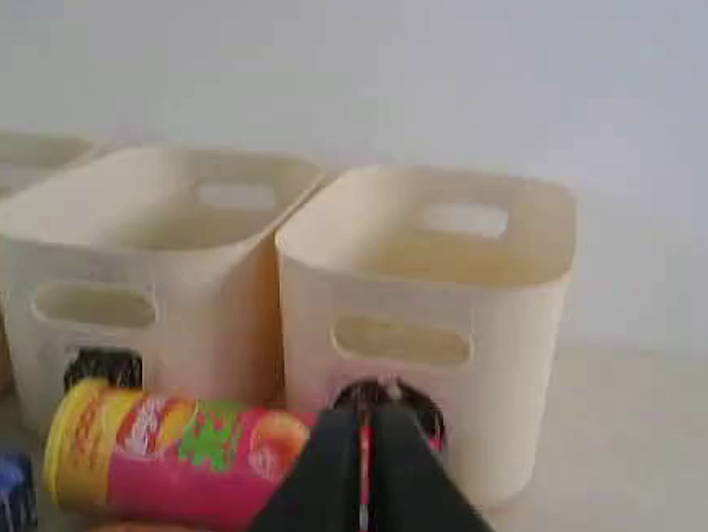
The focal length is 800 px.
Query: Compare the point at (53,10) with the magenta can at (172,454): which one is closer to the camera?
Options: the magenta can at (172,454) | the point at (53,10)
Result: the magenta can at (172,454)
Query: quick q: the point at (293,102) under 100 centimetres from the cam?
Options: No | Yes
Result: Yes
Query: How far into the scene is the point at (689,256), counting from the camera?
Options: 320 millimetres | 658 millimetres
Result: 658 millimetres
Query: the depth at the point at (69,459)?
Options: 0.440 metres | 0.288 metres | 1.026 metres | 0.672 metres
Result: 0.440 metres
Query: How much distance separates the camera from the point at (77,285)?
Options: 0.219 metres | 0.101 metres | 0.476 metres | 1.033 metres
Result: 0.476 metres
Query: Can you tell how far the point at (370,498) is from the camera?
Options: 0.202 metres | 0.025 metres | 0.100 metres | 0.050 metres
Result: 0.100 metres
